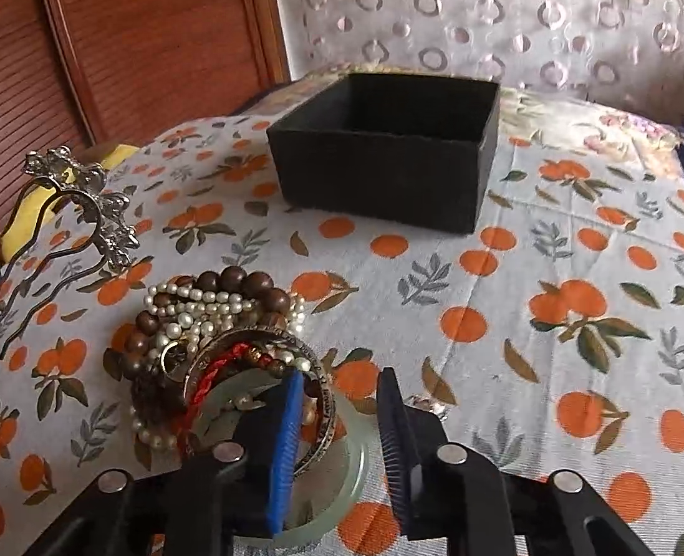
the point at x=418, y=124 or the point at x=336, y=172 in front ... point at x=336, y=172
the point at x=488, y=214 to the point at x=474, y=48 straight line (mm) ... 1936
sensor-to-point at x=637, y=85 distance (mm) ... 1321
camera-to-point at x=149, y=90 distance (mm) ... 854
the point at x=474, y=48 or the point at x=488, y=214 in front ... point at x=488, y=214
